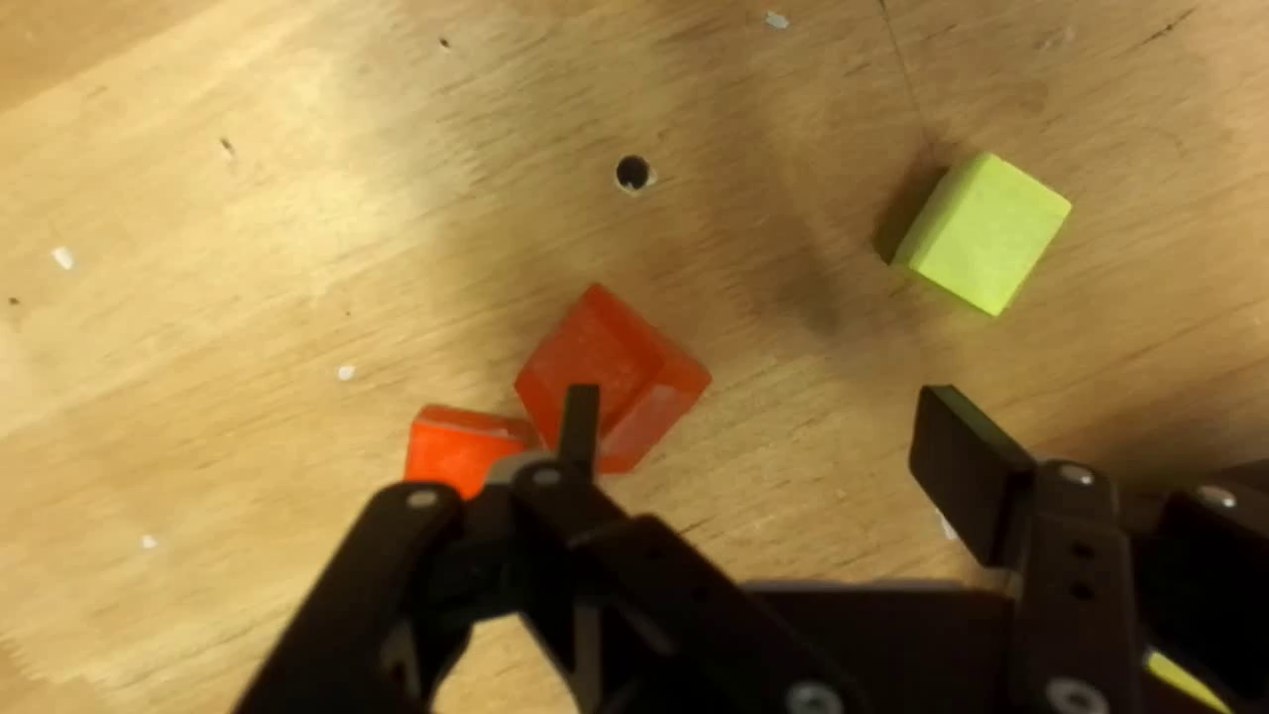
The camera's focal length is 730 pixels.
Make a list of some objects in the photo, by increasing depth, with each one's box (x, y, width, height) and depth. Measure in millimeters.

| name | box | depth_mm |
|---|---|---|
| red block | [515, 285, 196, 188] | 176 |
| yellow-green block | [894, 153, 177, 162] | 184 |
| red block | [404, 405, 132, 94] | 204 |

